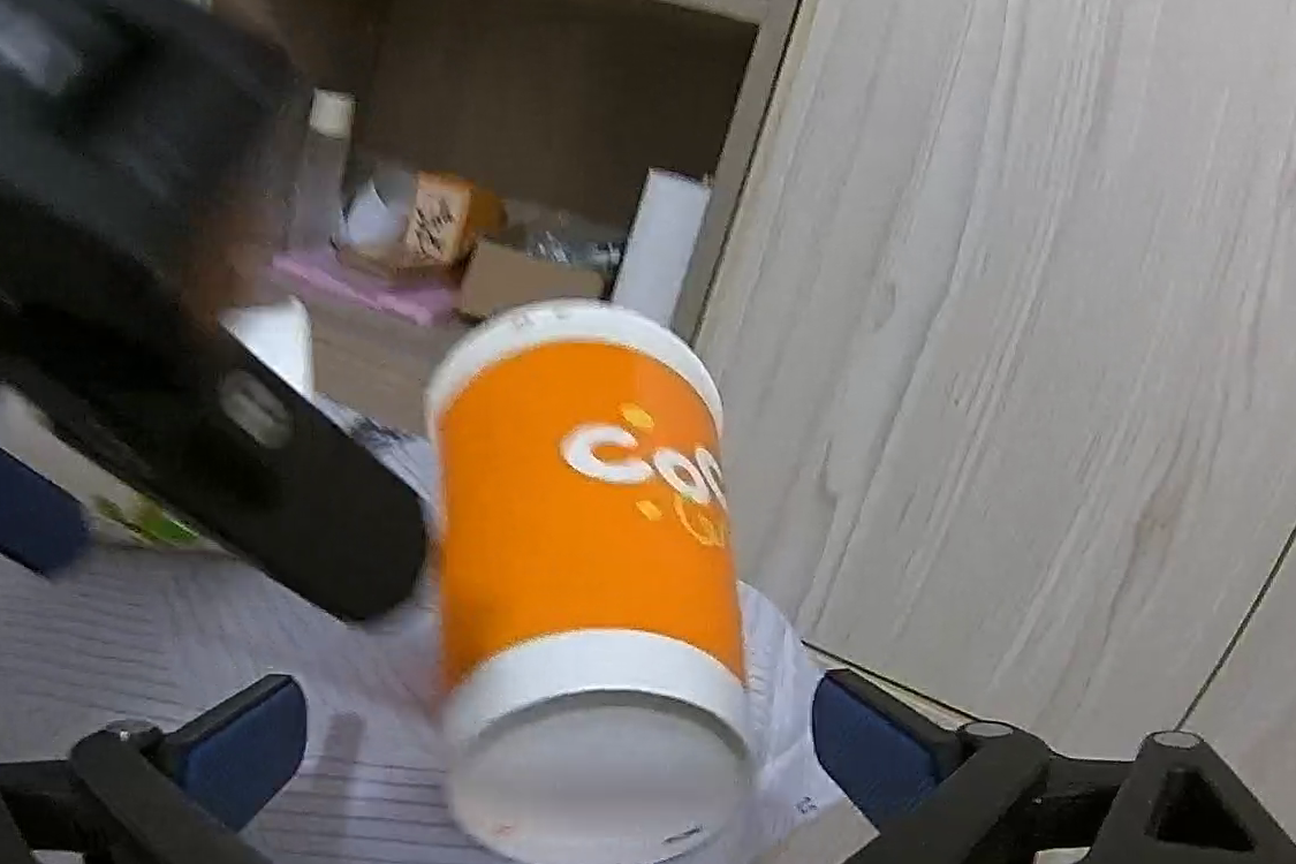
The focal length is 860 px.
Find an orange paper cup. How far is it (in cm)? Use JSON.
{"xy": [590, 608], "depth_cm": 15.1}
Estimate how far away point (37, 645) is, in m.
0.170
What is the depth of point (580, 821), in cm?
15.6
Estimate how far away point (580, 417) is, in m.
0.197
